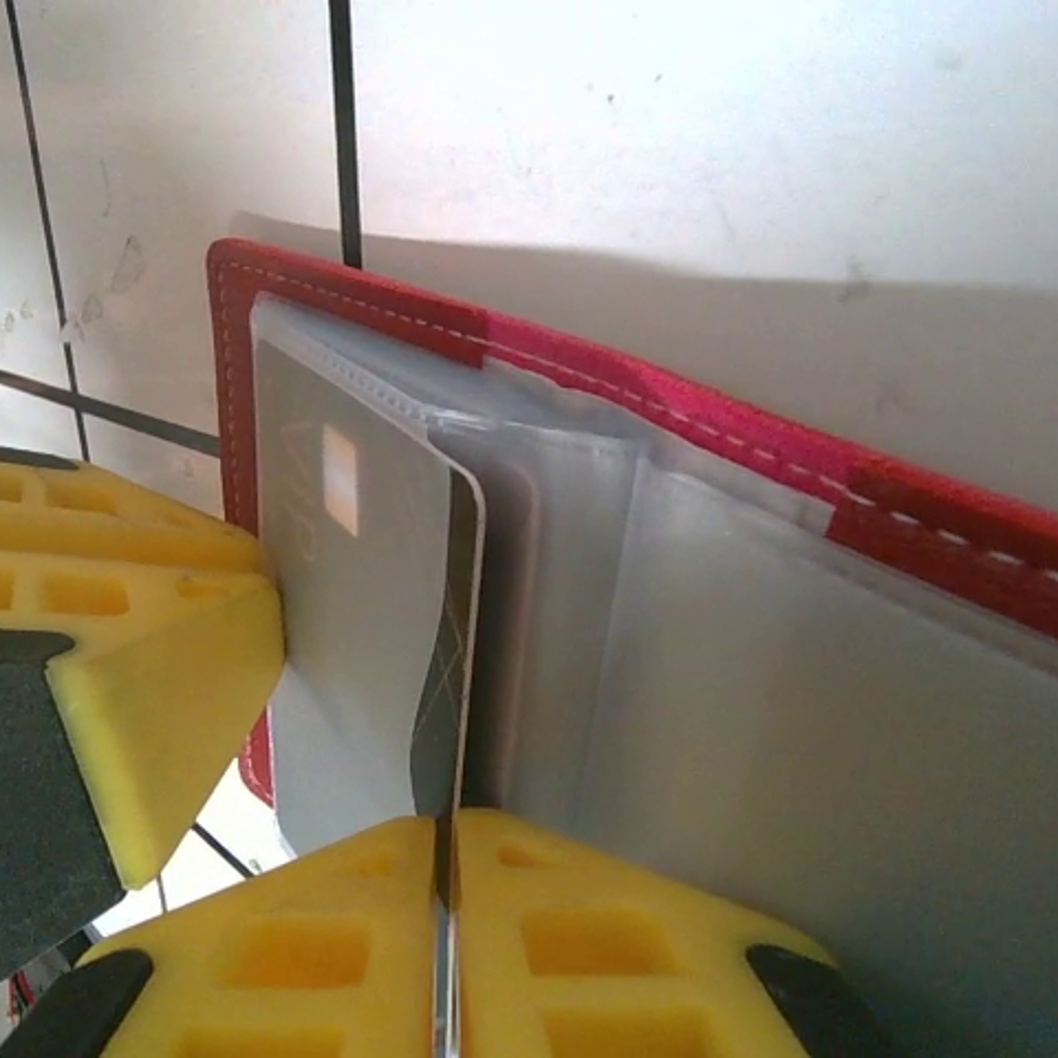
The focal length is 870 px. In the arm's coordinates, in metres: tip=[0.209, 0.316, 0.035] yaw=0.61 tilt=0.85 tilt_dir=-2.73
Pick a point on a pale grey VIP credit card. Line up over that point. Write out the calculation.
Pale grey VIP credit card: at (384, 640)
Going straight down, the gripper lands at: (508, 820)
Error right in the picture ~ -0.019 m
Error up in the picture ~ 0.017 m
Picture right, in the arm's axes = (cos(yaw), sin(yaw)) = (cos(0.61), sin(0.61)) = (0.820, 0.573)
Picture up, in the arm's axes = (-sin(yaw), cos(yaw)) = (-0.573, 0.820)
Move = error right * picture right + error up * picture up = -0.019 * (0.820, 0.573) + 0.017 * (-0.573, 0.820) = (-0.025, 0.003) m
New position = tip + move = (0.209, 0.316) + (-0.025, 0.003) = (0.184, 0.319) m
Distance to move = sqrt((-0.025)**2 + 0.003**2) = 0.025 m
Lined up before moving (within 0.02 m)? 0.025 >= 0.02, so no
